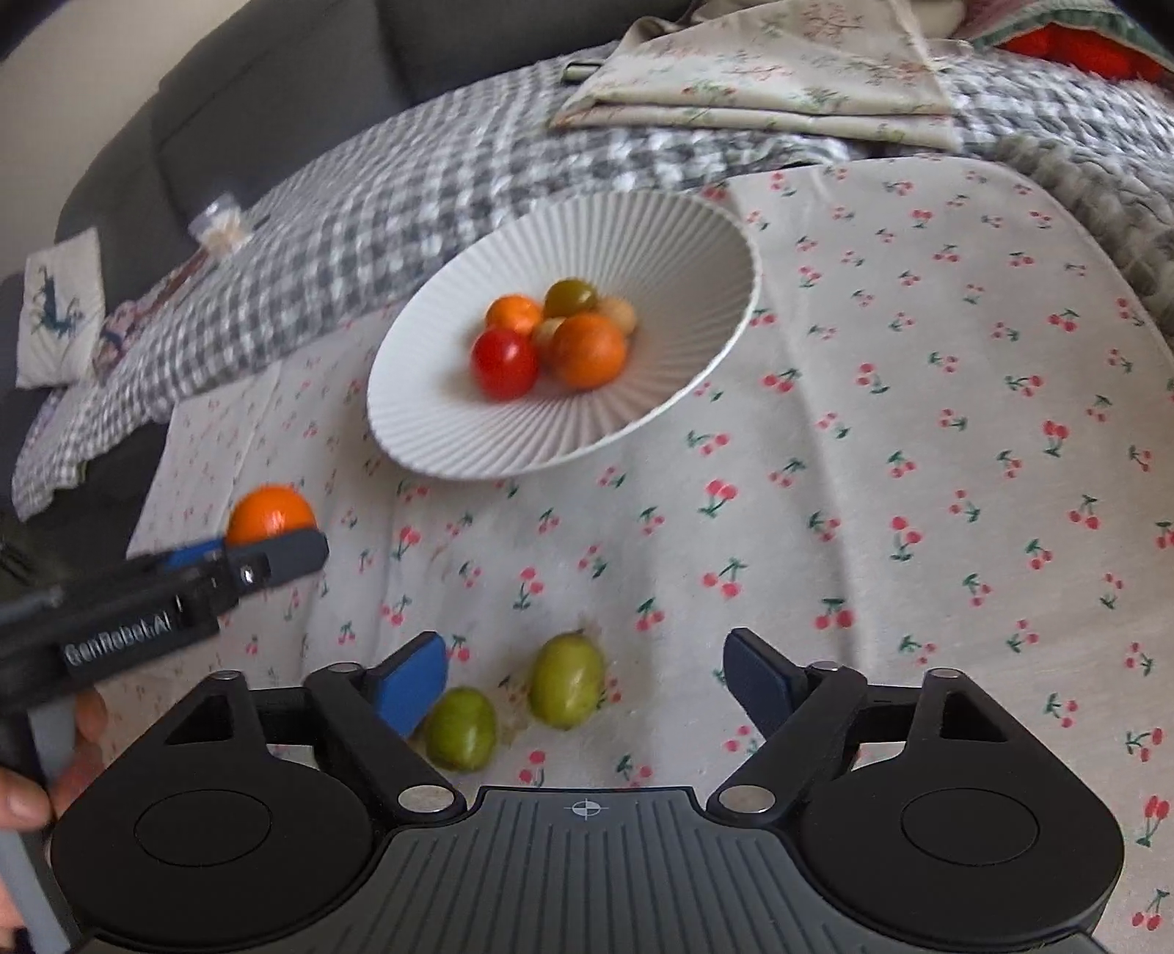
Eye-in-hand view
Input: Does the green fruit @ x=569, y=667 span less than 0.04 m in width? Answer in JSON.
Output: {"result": true}
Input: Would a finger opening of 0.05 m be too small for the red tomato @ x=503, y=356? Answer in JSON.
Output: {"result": false}
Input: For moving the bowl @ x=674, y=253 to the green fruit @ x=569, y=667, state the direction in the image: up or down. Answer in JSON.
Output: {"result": "down"}
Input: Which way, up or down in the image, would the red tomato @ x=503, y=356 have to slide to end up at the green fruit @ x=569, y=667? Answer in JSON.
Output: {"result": "down"}
